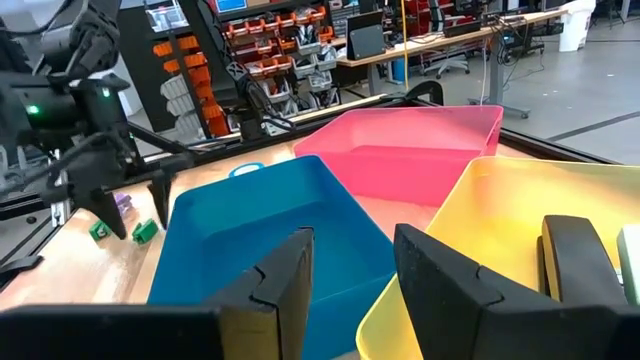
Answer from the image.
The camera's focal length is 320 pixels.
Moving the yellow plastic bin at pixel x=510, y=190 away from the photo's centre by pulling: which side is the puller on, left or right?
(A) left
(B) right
(B)
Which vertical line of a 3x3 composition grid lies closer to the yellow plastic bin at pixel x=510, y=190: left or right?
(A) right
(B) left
(A)
